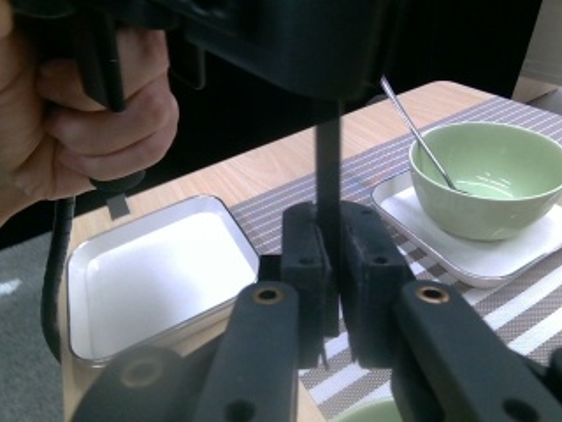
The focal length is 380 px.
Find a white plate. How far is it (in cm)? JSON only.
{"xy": [160, 273], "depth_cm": 34.3}
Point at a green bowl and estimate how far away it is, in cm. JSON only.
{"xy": [508, 166], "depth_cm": 34.6}
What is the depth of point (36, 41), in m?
0.125
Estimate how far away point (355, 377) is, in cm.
24.9
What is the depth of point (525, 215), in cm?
27.7
